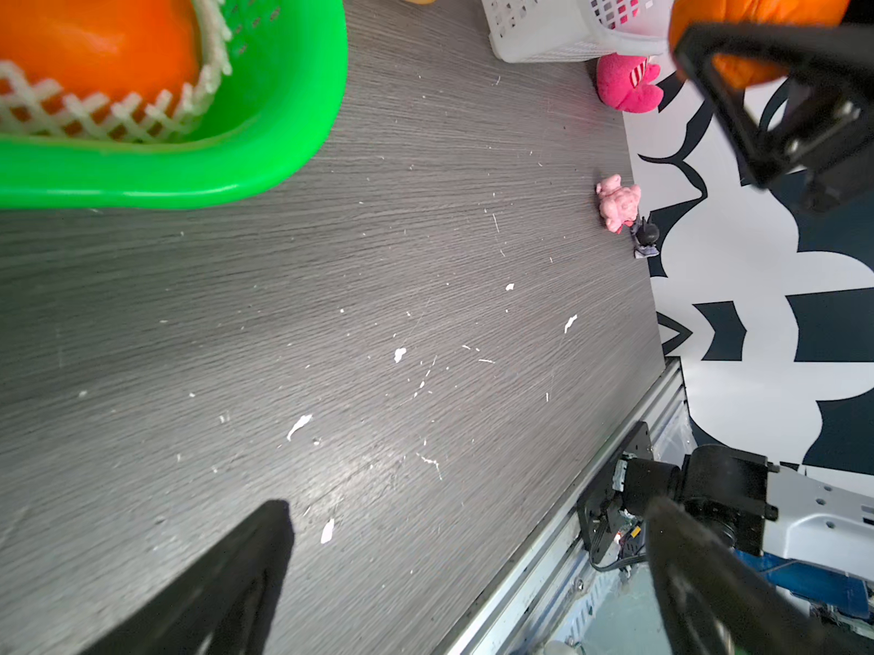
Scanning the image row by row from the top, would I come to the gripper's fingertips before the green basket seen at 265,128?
no
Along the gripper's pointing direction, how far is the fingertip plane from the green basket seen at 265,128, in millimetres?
62
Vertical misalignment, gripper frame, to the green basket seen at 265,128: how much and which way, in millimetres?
up: 85
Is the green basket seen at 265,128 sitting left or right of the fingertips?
left
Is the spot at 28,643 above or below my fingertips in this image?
below
